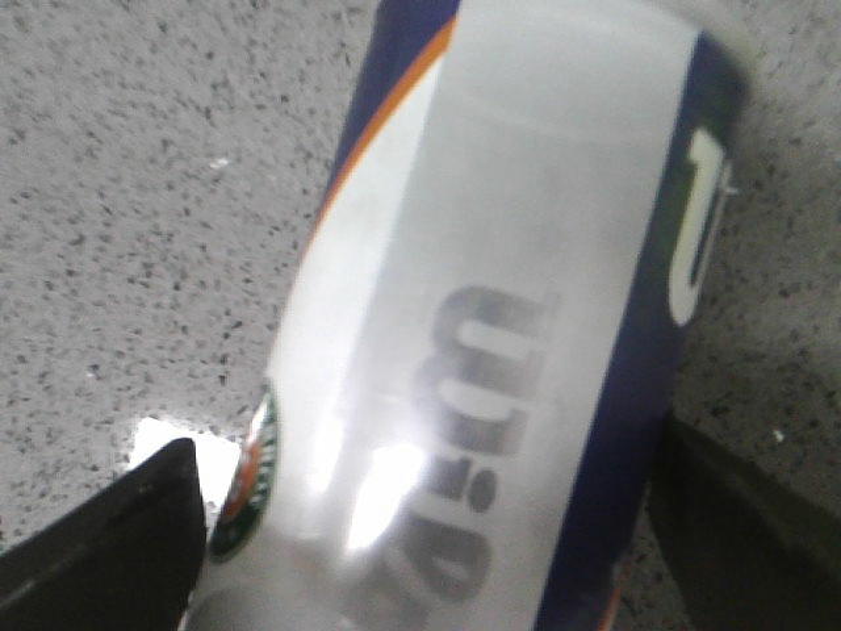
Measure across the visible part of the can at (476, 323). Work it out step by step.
Real size ≈ 6.3 cm
Endpoints: (298, 275), (672, 376)
Apparent size = √((672 - 298)² + (376 - 275)²) = 387 px
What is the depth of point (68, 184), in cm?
18.4
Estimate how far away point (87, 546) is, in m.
0.079
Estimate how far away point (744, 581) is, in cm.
8.7
